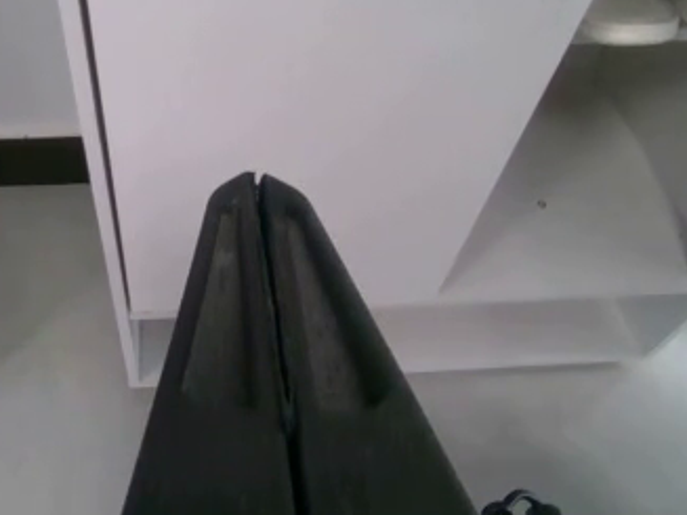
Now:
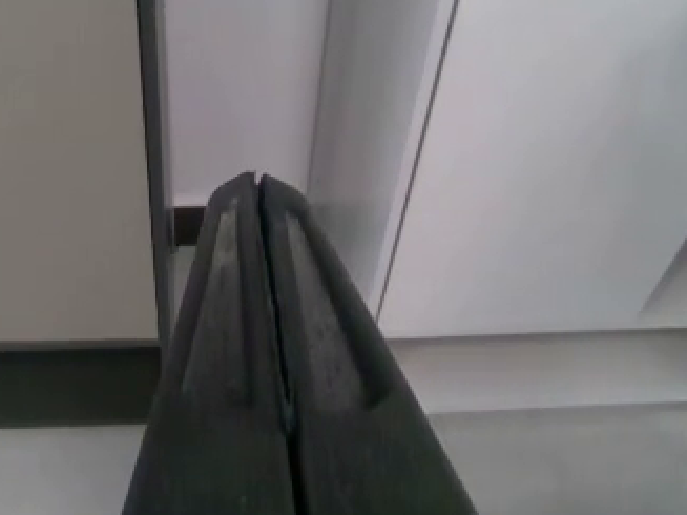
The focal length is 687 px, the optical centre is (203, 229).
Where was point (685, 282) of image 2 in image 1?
[510, 248]
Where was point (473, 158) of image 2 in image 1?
[180, 132]
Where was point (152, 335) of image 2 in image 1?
out of view
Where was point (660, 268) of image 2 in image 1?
[456, 243]
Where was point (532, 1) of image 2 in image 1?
out of view
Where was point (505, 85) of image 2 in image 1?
[191, 45]
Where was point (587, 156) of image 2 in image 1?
[330, 127]
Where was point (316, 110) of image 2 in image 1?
hidden
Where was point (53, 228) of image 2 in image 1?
out of view
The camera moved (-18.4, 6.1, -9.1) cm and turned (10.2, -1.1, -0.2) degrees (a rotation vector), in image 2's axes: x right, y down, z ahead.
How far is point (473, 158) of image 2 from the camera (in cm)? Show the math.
Same point in image 1: (180, 132)
Lens distortion: small
With the camera's turn undone = (180, 132) rotated by (-10.2, 1.1, 0.2) degrees = (194, 255)
Parallax in x = 194 − 473 = -279 px
Pixels from centre = 194 − 203 = -9 px
Depth = (focal length × move right − pixels from centre × move ahead) / parallax = (687 × (-18.4) − (-9) × (-9.1)) / (-279) = (-12640.8 − 81.9) / (-279) = -12722.7 / (-279) = 45.6 cm
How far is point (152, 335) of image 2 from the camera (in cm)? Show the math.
Same point in image 1: out of view, so can't triangulate
Depth by eye ≈ 56.1 cm
